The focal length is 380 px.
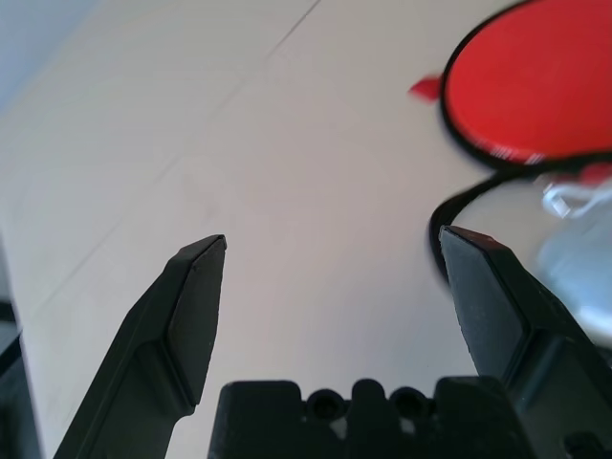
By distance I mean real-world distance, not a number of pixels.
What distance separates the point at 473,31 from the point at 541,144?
12.9 centimetres

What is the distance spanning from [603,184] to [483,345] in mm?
199

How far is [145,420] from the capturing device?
0.245 ft

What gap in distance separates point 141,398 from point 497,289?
0.078 m

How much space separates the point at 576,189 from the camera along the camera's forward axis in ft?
0.760

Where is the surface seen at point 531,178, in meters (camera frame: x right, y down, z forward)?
(0.152, -0.036, 0.253)

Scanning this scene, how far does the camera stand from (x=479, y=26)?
12.43 inches

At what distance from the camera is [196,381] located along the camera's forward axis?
0.090 m

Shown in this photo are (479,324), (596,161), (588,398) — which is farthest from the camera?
(596,161)

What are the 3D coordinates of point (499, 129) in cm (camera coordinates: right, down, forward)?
(13.9, -7.3, 27.0)

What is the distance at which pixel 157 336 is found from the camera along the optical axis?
0.075 metres

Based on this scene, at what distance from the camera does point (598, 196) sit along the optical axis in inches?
8.77

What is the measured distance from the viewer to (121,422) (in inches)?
2.63

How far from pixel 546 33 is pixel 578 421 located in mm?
316

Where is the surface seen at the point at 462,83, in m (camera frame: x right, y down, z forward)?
(0.124, -0.118, 0.299)

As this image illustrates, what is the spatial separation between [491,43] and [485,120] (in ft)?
0.249

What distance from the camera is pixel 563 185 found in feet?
0.775

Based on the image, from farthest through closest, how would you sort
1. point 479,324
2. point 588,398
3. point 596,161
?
point 596,161
point 479,324
point 588,398

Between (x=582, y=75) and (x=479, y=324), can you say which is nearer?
(x=479, y=324)

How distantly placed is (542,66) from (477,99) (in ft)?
0.160

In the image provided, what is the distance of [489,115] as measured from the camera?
27.8 centimetres

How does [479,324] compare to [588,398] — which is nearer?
[588,398]

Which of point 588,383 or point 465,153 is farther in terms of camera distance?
point 465,153
